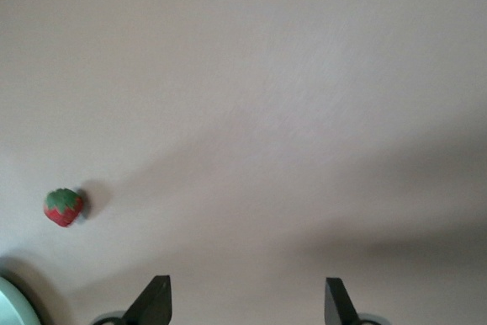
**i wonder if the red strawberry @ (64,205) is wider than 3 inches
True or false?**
false

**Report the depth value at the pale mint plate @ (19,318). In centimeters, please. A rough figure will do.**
38 centimeters from the camera.

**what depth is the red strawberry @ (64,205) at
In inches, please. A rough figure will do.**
The red strawberry @ (64,205) sits about 13 inches away.

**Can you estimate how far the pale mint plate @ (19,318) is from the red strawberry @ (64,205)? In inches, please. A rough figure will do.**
About 7 inches.

